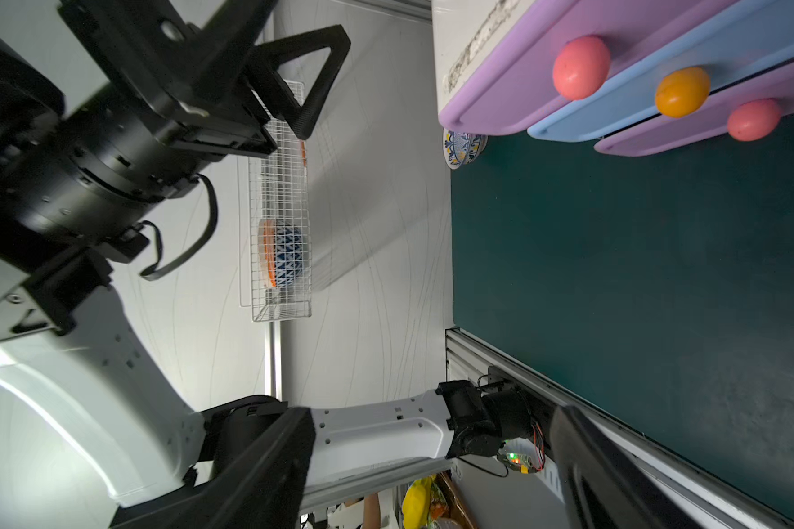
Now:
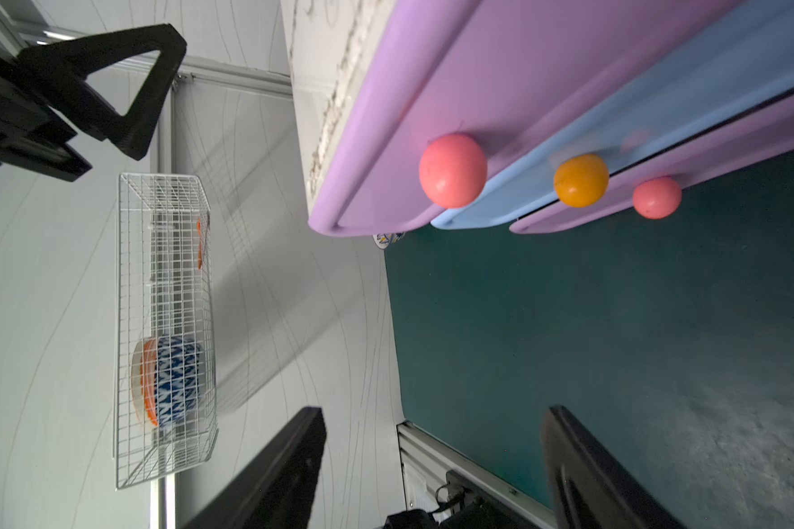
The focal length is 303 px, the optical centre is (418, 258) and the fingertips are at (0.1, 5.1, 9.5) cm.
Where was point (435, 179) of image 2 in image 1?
[568, 72]
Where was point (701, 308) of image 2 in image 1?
[769, 233]
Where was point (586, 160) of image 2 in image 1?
[691, 72]
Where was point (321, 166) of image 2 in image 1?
[470, 61]
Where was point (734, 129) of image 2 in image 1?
out of view
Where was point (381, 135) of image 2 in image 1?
[536, 34]
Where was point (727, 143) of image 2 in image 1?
out of view
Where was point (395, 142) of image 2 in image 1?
[539, 43]
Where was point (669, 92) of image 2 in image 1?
[779, 10]
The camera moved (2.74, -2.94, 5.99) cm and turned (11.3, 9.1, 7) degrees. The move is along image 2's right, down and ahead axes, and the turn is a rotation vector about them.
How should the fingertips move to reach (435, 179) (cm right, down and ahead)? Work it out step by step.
Same point in image 1: (568, 72)
Lens distortion: small
With the camera's turn undone = (568, 72) rotated by (-11.3, -9.1, -7) degrees = (485, 142)
Disparity in x = 485 - 435 = 50 px
Pixels from centre = 485 - 418 = 67 px
Depth = (focal length * move right - pixels from centre * move ahead) / disparity = (303 * 2.74 - 67 * 5.99) / 50 = (830.22 - 401.33) / 50 = 428.89 / 50 = 8.6 cm
Right of the camera = (x - centre x) * depth / focal length = (435 - 418) * 8.6 / 303 = 0.5 cm
Down from the camera = (y - centre y) * depth / focal length = (179 - 258) * 8.6 / 303 = -2.2 cm
From the fingertips = (right, down, depth) - fingertips = (0.5, -2.2, 8.6) - (0.1, 5.1, 9.5) = (0.4, -7.3, -0.9) cm
Between the fingers? no
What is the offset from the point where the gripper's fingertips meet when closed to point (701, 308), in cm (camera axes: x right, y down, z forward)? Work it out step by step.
Same point in image 1: (769, 233)
Lens distortion: small, but non-square pixels can throw off triangulation
Depth by eye ≈ 19.8 cm
Right of the camera ≈ 18.6 cm
Down from the camera ≈ 3.0 cm
From the fingertips = (right, down, depth) - fingertips = (18.6, 3.0, 19.8) - (0.1, 5.1, 9.5) = (18.5, -2.1, 10.3) cm
Between the fingers? no
